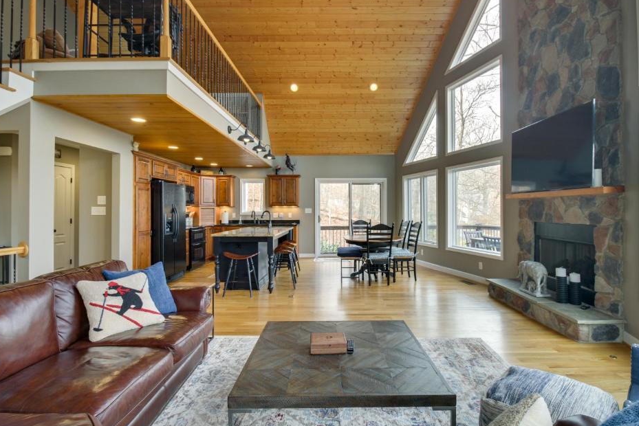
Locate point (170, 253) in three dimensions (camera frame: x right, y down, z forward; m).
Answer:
(-2.57, 0.70, 5.78)

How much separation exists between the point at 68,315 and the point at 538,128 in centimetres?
490

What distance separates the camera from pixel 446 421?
6.45ft

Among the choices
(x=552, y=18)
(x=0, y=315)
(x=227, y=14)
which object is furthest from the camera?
(x=227, y=14)

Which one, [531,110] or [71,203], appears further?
[71,203]

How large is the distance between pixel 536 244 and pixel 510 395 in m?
3.41

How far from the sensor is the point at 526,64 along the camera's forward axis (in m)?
4.28

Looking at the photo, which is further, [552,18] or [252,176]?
[252,176]

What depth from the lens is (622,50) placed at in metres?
3.00

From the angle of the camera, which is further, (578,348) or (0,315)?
(578,348)

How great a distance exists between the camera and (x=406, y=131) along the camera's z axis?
758 cm

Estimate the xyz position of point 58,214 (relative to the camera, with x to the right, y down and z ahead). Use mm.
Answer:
(-4313, 21, 5556)

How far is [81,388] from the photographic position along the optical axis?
5.16 ft

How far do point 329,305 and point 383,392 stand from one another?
8.91 feet

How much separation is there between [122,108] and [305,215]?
5.35 meters

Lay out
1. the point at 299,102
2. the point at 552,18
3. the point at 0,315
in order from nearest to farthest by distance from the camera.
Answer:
1. the point at 0,315
2. the point at 552,18
3. the point at 299,102

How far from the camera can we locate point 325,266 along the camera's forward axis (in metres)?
7.05

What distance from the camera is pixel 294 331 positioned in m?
2.31

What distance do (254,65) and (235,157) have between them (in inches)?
73.7

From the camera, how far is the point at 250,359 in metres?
1.89

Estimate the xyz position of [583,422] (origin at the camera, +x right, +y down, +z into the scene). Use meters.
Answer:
(0.97, 0.77, 1.18)

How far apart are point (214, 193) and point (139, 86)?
5.12 m

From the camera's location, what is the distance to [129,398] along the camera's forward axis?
1623 millimetres
